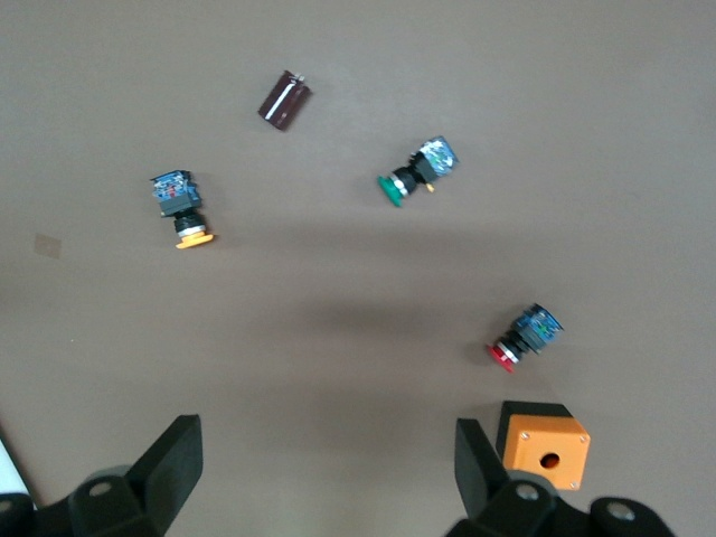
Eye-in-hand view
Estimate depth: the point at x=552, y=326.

~46.9 centimeters

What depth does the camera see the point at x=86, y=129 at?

~45.7 centimeters

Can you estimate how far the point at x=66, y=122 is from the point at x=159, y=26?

~14.3 centimeters

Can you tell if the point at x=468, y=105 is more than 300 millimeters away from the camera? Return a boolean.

true

